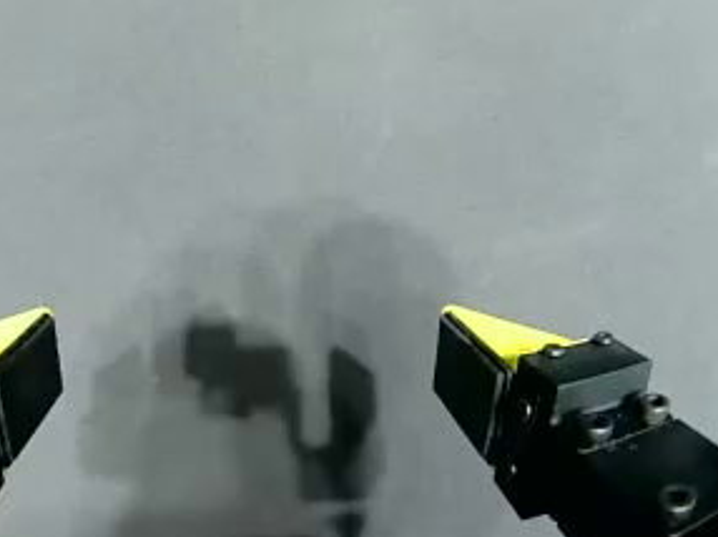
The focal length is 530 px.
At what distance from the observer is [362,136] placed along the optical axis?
260 mm

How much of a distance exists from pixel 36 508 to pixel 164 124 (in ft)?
0.700

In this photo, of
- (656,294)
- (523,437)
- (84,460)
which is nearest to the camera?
(523,437)

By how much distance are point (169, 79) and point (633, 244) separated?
0.271m

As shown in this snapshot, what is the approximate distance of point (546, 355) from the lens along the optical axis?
90 millimetres

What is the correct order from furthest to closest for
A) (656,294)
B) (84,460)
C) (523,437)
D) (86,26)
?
(656,294)
(86,26)
(84,460)
(523,437)

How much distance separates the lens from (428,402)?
0.815ft

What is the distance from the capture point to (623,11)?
0.295 meters

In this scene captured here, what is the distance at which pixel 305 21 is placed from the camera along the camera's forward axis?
0.264 m

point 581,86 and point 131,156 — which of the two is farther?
point 581,86

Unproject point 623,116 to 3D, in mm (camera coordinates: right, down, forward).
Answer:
(162, -78, 283)

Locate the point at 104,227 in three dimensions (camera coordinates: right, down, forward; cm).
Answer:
(-12.3, -1.7, 23.7)

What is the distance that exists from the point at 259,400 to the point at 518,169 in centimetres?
17.1

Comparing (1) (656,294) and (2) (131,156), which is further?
(1) (656,294)

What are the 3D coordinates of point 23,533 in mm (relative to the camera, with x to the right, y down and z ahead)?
(-156, 151, 212)

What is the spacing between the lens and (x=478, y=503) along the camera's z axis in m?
0.245

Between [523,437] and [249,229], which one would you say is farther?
[249,229]

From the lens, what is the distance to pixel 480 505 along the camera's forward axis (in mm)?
245

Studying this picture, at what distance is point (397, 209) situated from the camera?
0.846ft

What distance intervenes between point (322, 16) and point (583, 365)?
24.5 cm

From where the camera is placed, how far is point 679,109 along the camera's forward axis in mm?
290

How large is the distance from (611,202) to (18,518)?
351 mm

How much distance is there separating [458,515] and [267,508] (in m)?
0.091
